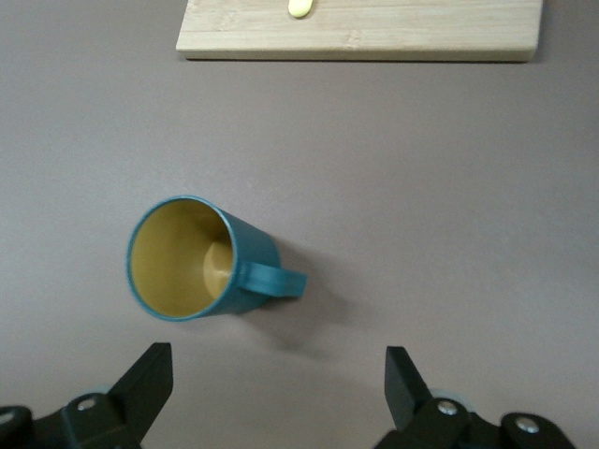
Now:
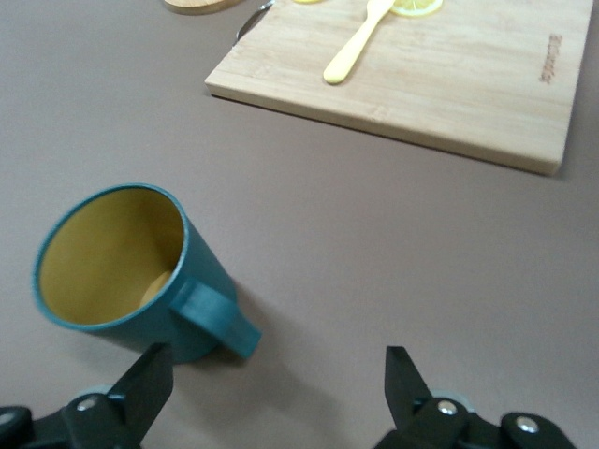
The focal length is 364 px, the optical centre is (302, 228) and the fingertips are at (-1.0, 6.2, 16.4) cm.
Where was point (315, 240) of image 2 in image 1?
[327, 182]
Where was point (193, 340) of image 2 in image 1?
[258, 297]
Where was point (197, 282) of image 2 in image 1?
[251, 263]
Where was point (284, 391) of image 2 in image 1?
[335, 309]
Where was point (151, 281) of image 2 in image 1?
[204, 253]
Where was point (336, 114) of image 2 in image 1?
[313, 51]
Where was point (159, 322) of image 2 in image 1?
[233, 296]
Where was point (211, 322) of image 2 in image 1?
[271, 288]
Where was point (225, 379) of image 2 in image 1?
[288, 312]
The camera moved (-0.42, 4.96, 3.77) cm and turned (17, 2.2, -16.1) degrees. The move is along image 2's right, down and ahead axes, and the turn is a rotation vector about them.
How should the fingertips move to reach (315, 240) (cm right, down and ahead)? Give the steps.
Match in image 1: (327, 182)
Lens distortion: small
Without the rotation = (327, 182) rotated by (-17, -2.2, 16.1) degrees = (310, 296)
Shift in y = 296 − 240 = 56 px
Pixels from centre = 296 − 228 = 68 px
Depth = (focal length × move down − pixels from centre × move ahead) / shift = (364 × 4.96 − 68 × 3.77) / 56 = (1805.44 − 256.36) / 56 = 1549.08 / 56 = 27.7 cm
Right of the camera = (x − centre x) × depth / focal length = (315 − 302) × 27.7 / 364 = 1.0 cm
Down from the camera = (y − centre y) × depth / focal length = (240 − 228) × 27.7 / 364 = 0.9 cm
Offset = (right, down, depth) − fingertips = (1.0, 0.9, 27.7) − (-1.0, 6.2, 16.4) = (2.0, -5.3, 11.3) cm
Is that point where the fingertips would close? no
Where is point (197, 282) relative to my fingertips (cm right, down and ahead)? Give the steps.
Match in image 1: (251, 263)
Lens distortion: small
Without the rotation = (251, 263) rotated by (-17, -2.2, 16.1) degrees = (208, 358)
Shift in y = 358 − 282 = 76 px
Pixels from centre = 358 − 228 = 130 px
Depth = (focal length × move down − pixels from centre × move ahead) / shift = (364 × 4.96 − 130 × 3.77) / 76 = (1805.44 − 490.1) / 76 = 1315.34 / 76 = 17.3 cm
Right of the camera = (x − centre x) × depth / focal length = (197 − 302) × 17.3 / 364 = -5.0 cm
Down from the camera = (y − centre y) × depth / focal length = (282 − 228) × 17.3 / 364 = 2.6 cm
Offset = (right, down, depth) − fingertips = (-5.0, 2.6, 17.3) − (-1.0, 6.2, 16.4) = (-4.0, -3.6, 0.9) cm
Is that point where the fingertips would close? no
